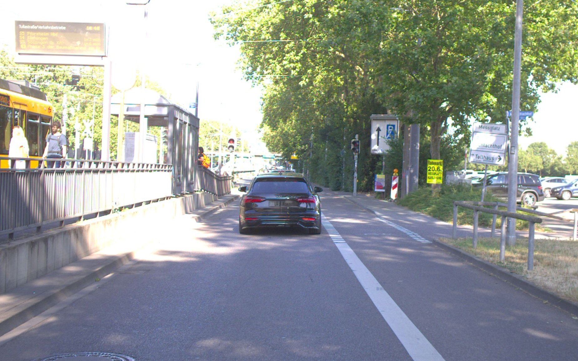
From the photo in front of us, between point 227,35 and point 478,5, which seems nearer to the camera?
point 478,5

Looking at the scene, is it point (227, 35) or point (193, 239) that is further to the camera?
point (227, 35)

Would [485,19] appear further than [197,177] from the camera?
Yes

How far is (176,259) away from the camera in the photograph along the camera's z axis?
1736 centimetres

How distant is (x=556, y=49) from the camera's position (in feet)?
127

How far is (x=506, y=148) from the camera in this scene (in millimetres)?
33318

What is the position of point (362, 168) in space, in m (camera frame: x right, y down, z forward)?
(4.74, -0.76, 69.54)

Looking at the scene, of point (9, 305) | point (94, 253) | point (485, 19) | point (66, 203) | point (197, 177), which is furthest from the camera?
point (485, 19)

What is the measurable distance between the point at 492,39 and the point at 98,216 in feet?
71.8

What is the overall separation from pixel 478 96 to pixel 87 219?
74.7 ft

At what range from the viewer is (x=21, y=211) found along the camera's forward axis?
12332 millimetres

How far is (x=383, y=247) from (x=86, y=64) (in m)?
6.49

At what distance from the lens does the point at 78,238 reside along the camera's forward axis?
49.1 feet

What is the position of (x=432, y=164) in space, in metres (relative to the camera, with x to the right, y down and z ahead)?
(6.85, -0.77, 51.24)

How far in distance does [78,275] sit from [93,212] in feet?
11.1

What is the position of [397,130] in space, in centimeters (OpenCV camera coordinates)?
(554, -255, 5459)

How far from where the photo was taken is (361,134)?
69188 millimetres

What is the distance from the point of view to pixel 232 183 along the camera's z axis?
52253 millimetres

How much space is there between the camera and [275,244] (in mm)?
20643

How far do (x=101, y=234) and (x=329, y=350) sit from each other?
8522mm

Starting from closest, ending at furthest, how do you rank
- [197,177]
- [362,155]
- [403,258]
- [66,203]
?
[66,203] → [403,258] → [197,177] → [362,155]

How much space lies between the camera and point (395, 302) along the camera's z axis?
1209cm

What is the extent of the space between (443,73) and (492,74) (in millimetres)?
10452
